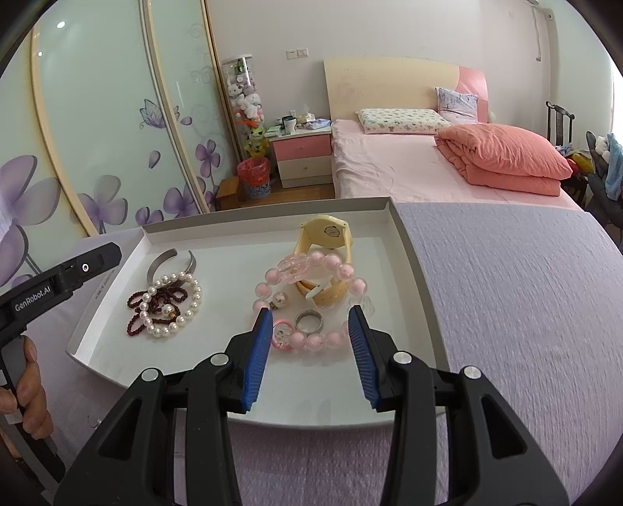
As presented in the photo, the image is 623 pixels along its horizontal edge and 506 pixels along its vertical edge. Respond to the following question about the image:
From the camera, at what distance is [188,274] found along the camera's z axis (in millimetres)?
222

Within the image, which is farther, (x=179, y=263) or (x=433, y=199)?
(x=433, y=199)

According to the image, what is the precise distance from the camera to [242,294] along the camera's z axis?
210 millimetres

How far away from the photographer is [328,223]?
0.207 metres

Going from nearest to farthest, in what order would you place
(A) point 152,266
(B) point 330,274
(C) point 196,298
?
(B) point 330,274, (C) point 196,298, (A) point 152,266

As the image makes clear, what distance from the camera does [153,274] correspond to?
0.243 m

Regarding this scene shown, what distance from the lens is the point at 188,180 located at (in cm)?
134.1

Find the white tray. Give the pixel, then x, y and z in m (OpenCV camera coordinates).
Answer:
[407,250], at (0.080, -0.002, 0.189)

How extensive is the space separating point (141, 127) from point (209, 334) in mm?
1259

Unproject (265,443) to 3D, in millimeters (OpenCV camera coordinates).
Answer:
(-29, 121, 115)

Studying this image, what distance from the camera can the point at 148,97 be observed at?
866 mm

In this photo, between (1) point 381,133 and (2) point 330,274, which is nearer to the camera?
(2) point 330,274

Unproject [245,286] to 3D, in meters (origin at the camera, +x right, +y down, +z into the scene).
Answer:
(-0.061, 0.031, 0.217)

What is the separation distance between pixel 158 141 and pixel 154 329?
129.2cm

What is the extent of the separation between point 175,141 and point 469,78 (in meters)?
2.370

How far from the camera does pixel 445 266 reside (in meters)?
0.202

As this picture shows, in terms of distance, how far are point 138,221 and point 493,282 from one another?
49.45 inches

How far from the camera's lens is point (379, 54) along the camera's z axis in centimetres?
140.1
